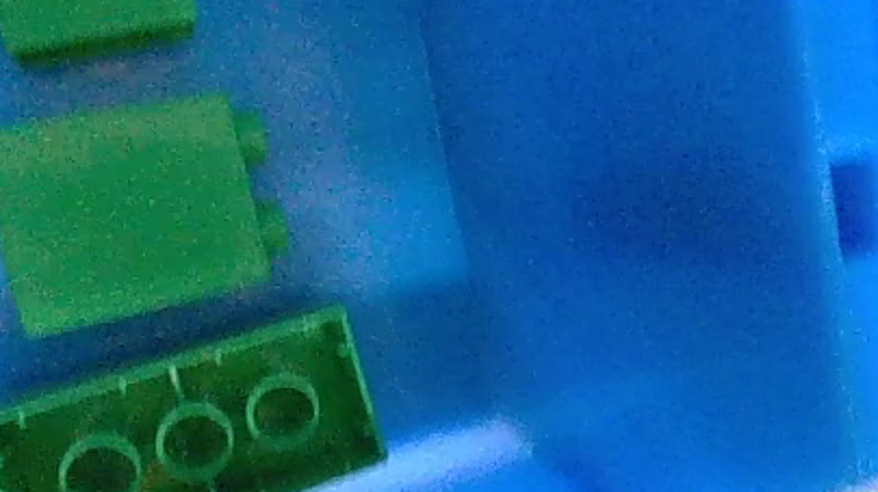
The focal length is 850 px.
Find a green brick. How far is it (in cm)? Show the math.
Pixel: (126, 213)
Edge pixels: (110, 111), (155, 308)
Size in pixels = sqrt((155 - 110)^2 + (308 - 111)^2) = 202 px
Real size: about 3.2 cm
Distance from the camera = focal length * real size / size in pixels = 850 * 3.2 / 202 = 13.5 cm
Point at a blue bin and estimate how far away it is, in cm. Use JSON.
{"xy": [592, 50], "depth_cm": 12.4}
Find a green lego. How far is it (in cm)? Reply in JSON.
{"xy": [120, 462], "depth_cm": 14.8}
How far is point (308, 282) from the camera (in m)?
0.17
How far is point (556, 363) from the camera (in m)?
0.16
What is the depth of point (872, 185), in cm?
9.1
